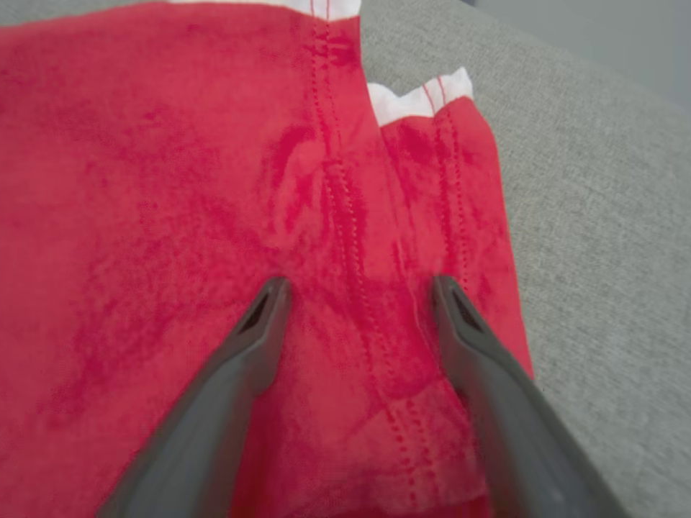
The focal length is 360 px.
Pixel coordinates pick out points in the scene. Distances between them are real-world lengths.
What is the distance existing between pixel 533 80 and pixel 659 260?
9.4 centimetres

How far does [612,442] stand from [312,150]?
0.128 m

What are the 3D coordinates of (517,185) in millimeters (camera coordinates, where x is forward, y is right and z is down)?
(135, 66, -28)

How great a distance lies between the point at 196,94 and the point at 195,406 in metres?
0.104

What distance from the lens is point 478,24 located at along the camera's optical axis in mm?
173

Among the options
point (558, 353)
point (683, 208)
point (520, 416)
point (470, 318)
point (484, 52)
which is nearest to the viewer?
point (520, 416)

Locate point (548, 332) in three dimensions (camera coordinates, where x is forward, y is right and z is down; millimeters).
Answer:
(113, 65, 23)

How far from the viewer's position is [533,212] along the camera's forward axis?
0.426ft

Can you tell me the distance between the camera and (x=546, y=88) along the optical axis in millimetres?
160

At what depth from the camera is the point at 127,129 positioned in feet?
0.386

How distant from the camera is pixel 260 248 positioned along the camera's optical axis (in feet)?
0.356

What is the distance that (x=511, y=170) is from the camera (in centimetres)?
13.7

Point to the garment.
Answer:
(67, 215)

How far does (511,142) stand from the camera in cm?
14.3

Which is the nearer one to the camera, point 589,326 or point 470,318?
point 470,318

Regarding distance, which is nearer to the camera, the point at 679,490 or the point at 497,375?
the point at 497,375

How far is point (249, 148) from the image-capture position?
12.0 centimetres

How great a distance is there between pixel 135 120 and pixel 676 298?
197 mm
